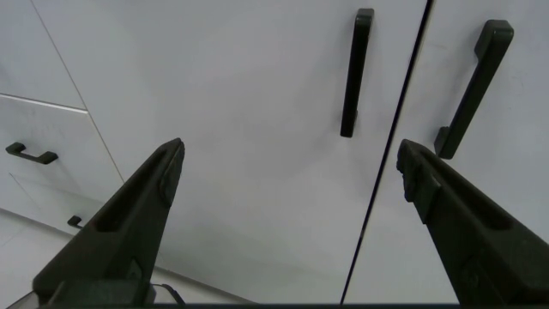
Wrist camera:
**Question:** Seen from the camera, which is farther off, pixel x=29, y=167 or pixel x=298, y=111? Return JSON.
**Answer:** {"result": "pixel x=29, y=167"}

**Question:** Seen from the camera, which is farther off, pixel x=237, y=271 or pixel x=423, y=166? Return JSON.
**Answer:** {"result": "pixel x=237, y=271"}

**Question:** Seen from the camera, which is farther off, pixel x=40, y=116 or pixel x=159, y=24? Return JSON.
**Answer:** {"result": "pixel x=40, y=116"}

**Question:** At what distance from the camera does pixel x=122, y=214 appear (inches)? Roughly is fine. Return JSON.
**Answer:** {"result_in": 3}

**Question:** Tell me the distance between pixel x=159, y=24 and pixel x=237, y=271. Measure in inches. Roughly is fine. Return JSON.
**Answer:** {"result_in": 18}

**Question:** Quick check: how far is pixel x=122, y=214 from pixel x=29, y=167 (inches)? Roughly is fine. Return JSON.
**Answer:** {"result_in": 28}

